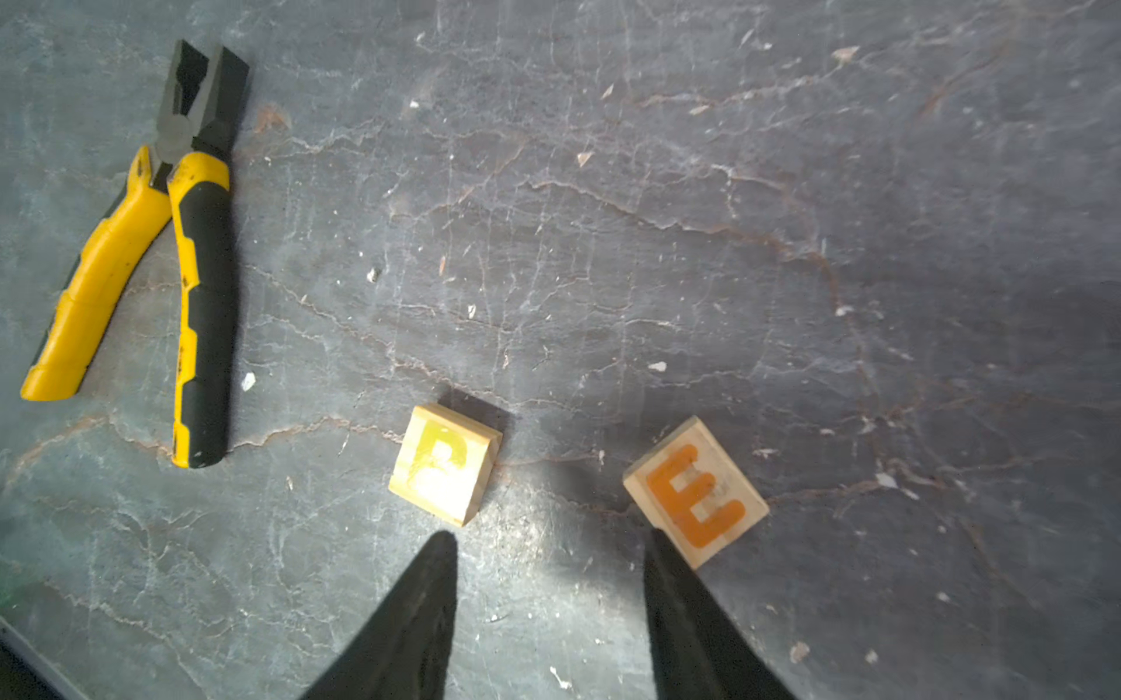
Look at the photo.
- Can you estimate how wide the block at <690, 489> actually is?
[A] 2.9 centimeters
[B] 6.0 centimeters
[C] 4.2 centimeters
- A
